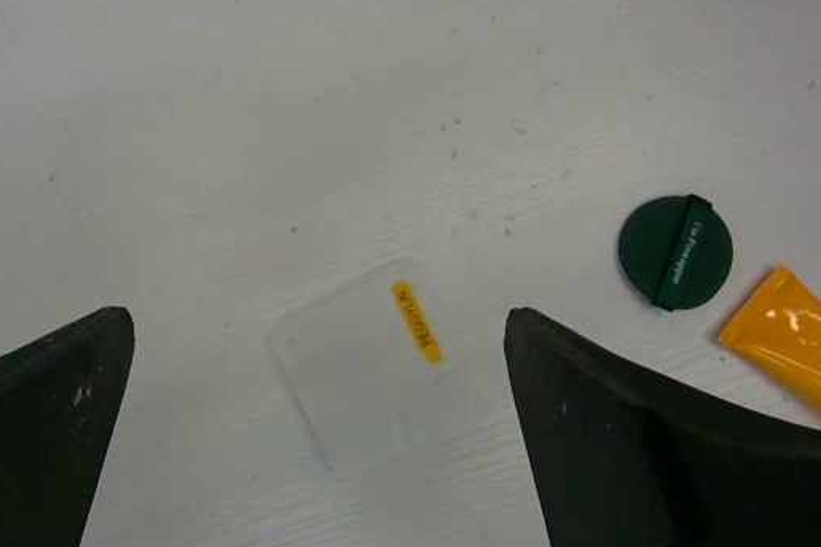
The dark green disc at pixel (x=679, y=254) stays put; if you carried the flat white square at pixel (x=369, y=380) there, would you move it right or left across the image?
right
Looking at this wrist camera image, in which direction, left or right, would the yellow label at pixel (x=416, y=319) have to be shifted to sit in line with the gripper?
left
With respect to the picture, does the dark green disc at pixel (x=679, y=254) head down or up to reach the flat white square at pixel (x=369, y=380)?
down
